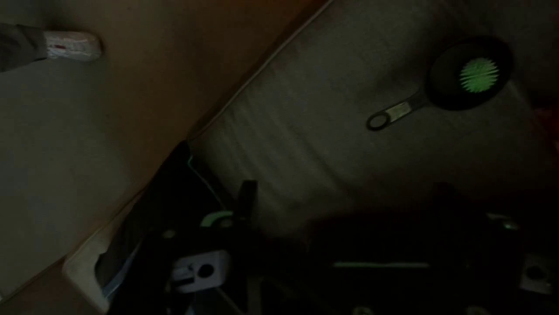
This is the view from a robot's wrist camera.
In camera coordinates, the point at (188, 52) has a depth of 103.8cm.
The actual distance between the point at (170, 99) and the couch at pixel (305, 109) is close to 79.1cm.
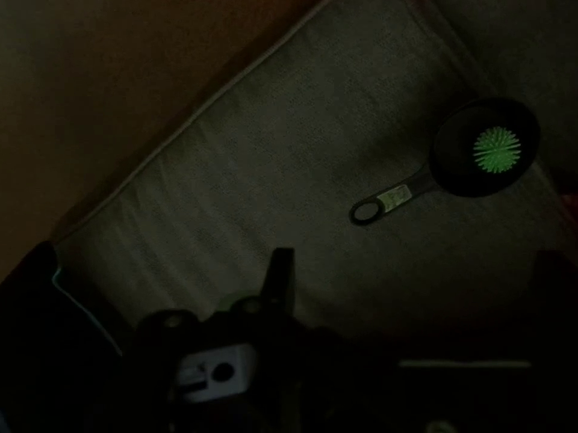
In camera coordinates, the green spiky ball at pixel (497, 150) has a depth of 35.8cm.
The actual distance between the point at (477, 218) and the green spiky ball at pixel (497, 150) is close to 7.2cm.
